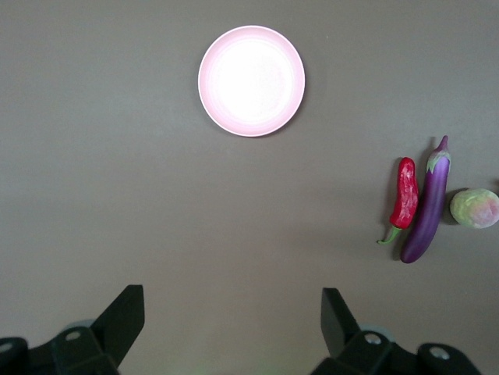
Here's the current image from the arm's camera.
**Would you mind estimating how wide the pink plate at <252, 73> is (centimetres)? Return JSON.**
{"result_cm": 19.7}

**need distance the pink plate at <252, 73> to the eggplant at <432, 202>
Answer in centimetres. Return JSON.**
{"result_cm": 41.5}

